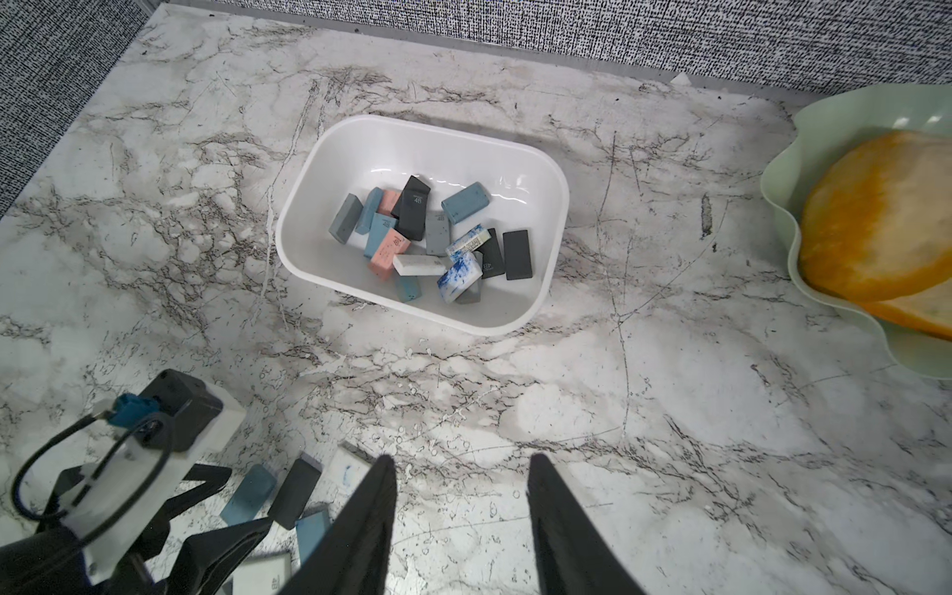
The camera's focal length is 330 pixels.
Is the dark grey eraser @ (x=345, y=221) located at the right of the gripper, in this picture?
Nope.
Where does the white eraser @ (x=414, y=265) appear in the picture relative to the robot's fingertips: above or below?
Above.
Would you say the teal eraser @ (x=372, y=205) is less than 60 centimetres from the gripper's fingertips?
Yep.
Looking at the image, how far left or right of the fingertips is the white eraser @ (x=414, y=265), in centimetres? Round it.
Left by 5 centimetres.
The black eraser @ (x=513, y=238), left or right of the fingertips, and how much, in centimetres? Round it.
Right by 5 centimetres.
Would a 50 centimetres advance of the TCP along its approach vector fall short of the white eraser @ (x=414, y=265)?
Nope.
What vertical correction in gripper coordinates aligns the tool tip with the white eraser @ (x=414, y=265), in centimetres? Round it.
Down by 3 centimetres.
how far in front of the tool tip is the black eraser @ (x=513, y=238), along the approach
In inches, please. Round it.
10 inches.
